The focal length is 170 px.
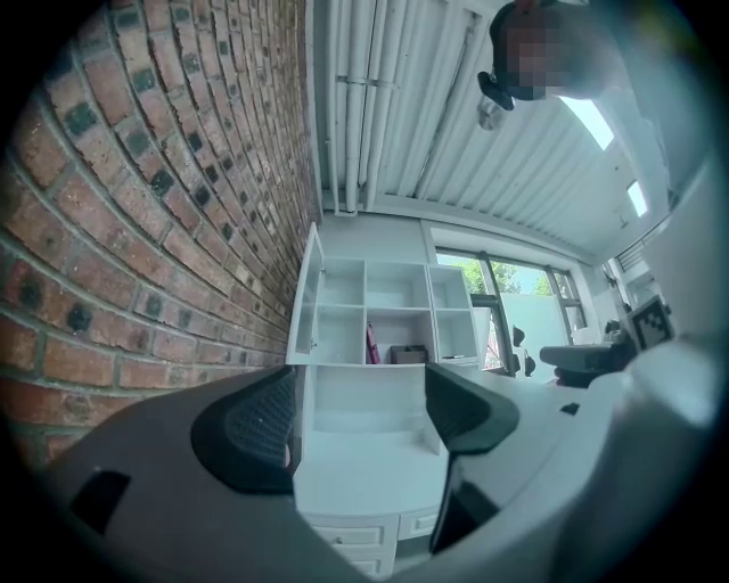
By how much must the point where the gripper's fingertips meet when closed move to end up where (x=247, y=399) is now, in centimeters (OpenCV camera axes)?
(-5.1, -1.1, -5.9)

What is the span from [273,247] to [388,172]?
1.386 meters

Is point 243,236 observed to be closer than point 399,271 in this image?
Yes

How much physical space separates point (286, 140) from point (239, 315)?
0.726m

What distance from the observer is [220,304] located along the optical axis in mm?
357

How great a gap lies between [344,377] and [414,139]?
1888 millimetres

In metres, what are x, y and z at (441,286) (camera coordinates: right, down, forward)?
(0.643, -0.004, 1.324)

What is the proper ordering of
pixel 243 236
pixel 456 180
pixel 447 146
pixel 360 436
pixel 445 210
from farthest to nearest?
pixel 445 210
pixel 456 180
pixel 447 146
pixel 360 436
pixel 243 236

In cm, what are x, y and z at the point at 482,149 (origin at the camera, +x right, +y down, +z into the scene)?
(108.1, -123.9, 110.8)

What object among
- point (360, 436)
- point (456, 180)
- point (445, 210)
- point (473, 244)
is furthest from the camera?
point (473, 244)

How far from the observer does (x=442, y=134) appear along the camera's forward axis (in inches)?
41.38

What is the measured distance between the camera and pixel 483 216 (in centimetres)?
176.4

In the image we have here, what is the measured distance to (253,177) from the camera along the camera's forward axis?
0.422m

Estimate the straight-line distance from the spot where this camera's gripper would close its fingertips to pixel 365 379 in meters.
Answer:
1.080

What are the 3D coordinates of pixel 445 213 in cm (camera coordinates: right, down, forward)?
(91.5, -80.5, 168.9)

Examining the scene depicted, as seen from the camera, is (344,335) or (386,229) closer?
(344,335)

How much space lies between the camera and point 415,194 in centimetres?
169.6

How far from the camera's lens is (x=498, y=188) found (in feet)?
4.737

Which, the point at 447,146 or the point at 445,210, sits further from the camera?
the point at 445,210

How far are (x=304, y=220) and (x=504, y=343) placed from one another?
7.853ft

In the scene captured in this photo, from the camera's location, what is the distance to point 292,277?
0.896 meters

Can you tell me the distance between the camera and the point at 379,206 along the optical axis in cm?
161.6

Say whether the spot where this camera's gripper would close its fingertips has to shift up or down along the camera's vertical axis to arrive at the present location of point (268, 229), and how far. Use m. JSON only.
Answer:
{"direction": "up", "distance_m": 0.269}

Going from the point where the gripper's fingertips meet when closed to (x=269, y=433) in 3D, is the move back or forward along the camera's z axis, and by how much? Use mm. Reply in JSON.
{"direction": "back", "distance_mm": 50}

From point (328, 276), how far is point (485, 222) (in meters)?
1.925

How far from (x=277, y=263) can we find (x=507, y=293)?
265.6 centimetres

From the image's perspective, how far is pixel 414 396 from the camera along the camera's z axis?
102.0cm
